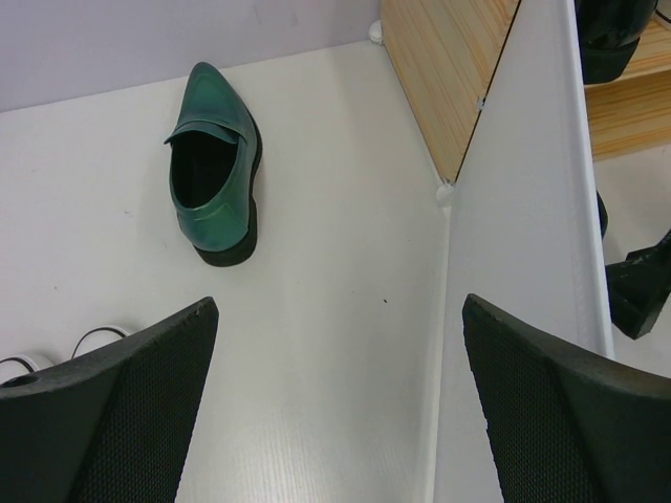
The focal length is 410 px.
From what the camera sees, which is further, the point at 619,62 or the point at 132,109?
the point at 132,109

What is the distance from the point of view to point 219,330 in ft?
1.518

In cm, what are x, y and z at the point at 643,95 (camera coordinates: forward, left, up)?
(56.3, -41.8, 21.8)

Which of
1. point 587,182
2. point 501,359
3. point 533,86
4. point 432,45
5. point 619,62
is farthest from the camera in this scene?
point 432,45

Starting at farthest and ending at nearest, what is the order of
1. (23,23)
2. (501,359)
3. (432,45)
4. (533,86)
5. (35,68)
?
(35,68) > (23,23) > (432,45) > (533,86) > (501,359)

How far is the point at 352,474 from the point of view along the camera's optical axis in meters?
0.399

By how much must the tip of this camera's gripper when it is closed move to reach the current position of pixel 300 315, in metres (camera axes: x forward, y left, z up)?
(0.317, 0.045, -0.052)

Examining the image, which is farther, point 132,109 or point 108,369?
point 132,109

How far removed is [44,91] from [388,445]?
672mm

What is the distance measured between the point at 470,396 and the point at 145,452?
0.872 ft

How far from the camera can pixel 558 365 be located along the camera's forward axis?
0.274 ft

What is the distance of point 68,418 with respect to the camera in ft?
0.227

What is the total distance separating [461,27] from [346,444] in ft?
1.358

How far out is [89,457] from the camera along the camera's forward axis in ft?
0.245

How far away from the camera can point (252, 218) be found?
495mm

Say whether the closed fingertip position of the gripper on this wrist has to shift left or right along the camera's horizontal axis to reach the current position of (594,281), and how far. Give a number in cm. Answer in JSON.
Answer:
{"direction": "right", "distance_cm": 8.6}

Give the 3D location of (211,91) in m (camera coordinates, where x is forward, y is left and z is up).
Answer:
(0.532, 0.170, 0.211)

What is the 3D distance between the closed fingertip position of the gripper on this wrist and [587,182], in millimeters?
102

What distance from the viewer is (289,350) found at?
45.1 cm

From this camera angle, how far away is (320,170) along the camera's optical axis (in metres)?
0.547

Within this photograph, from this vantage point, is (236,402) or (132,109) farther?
(132,109)

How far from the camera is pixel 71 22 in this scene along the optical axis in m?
0.520

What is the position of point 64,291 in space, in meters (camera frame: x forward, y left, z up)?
(0.488, 0.333, -0.046)

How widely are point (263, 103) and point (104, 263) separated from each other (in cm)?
30.8

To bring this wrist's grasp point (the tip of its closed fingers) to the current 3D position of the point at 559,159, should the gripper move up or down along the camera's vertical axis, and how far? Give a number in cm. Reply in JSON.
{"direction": "up", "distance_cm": 5.9}

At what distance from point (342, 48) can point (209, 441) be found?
0.574 metres

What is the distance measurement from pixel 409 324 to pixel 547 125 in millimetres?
295
